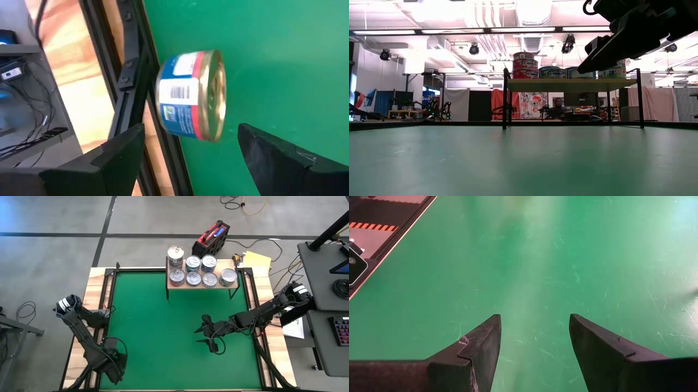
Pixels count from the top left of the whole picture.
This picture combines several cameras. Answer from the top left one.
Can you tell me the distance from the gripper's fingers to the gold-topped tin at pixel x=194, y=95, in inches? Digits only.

1.3

